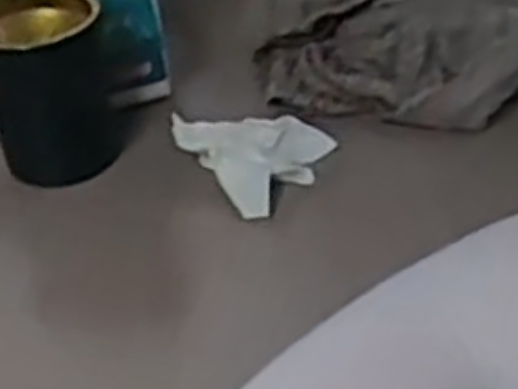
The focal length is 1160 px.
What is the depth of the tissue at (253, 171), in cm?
70.5
